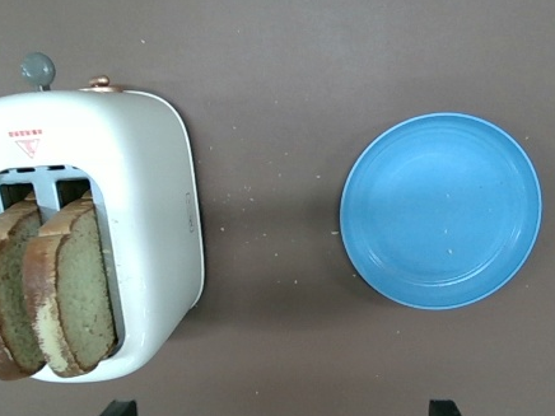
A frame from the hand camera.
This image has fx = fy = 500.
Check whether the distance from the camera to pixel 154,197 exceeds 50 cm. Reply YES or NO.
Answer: NO.
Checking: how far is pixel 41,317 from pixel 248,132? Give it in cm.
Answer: Straight line: 26.7 cm.
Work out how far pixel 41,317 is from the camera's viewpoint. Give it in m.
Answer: It's about 0.298 m away.
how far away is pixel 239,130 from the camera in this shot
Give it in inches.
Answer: Around 19.6 in.
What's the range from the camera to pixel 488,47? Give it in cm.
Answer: That's 46.0 cm.
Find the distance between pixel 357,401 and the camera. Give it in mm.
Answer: The depth is 546 mm.
